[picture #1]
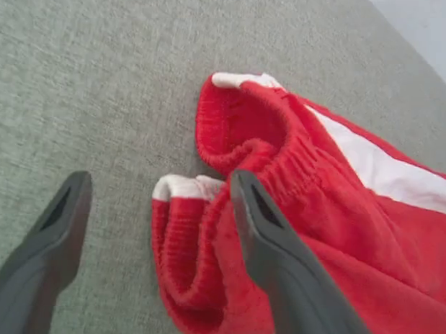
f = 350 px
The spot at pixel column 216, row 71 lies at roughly eighteen centimetres from the camera.
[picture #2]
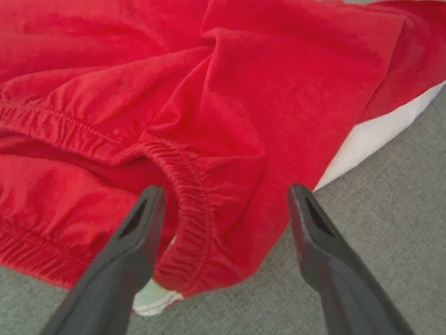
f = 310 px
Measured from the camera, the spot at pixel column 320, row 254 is seven centimetres away.
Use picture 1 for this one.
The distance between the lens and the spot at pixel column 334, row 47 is twenty-seven centimetres.
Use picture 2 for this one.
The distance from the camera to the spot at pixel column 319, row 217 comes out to eight centimetres.
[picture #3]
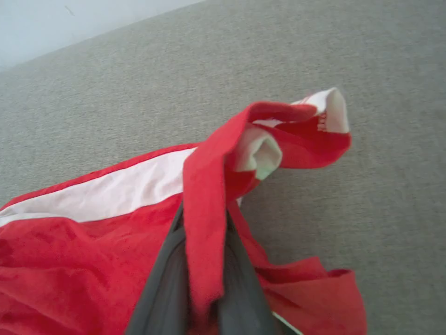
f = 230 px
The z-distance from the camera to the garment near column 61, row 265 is fifteen centimetres.
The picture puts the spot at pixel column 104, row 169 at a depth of nineteen centimetres.
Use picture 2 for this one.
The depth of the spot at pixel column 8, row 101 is fifteen centimetres.
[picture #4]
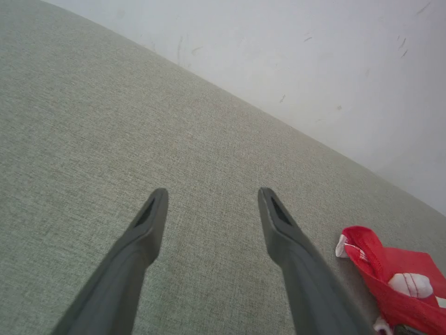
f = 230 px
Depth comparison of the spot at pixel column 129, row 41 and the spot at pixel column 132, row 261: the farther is the spot at pixel column 129, row 41.
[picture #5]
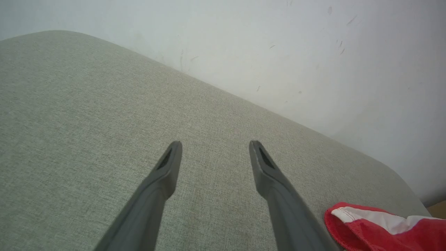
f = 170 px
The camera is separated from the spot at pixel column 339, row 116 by fifty-eight centimetres.
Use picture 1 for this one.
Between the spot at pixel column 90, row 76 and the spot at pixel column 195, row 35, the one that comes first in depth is the spot at pixel column 90, row 76.
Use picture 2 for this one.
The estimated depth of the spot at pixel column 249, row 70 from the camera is seventeen centimetres.
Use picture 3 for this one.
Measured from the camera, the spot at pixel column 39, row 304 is thirteen centimetres away.
